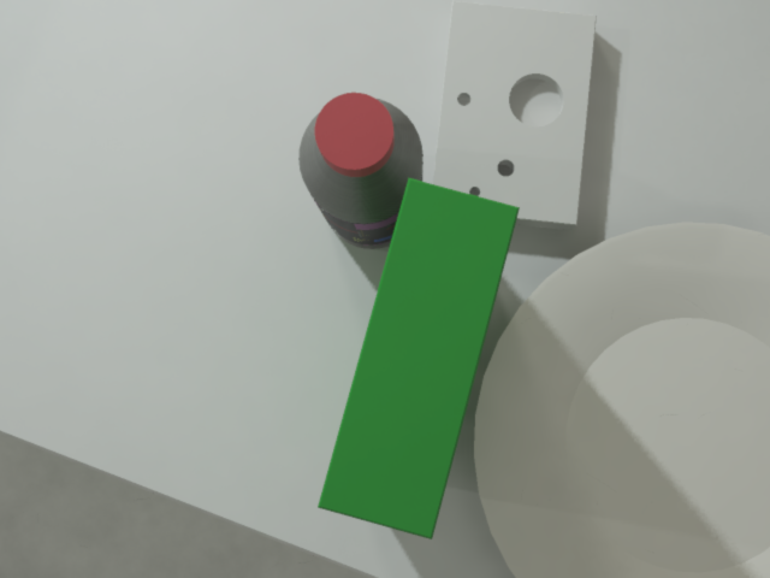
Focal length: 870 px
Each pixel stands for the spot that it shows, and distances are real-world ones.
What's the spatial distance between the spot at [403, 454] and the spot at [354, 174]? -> about 110 mm
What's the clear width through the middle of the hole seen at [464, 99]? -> about 7 mm
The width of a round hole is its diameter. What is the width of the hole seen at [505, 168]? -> about 9 mm
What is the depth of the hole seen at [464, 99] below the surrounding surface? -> about 5 mm
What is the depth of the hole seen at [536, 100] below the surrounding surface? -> about 8 mm
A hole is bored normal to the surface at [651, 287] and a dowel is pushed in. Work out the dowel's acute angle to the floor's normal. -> about 16°
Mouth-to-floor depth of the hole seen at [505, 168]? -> about 12 mm
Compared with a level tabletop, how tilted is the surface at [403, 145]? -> about 63°
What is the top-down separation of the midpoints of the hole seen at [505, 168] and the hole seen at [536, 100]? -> about 39 mm
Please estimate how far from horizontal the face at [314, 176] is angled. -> about 63°
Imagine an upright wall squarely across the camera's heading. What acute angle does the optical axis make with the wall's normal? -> about 84°
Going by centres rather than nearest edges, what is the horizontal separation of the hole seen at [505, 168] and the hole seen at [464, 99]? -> about 42 mm
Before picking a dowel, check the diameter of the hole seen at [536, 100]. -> about 28 mm
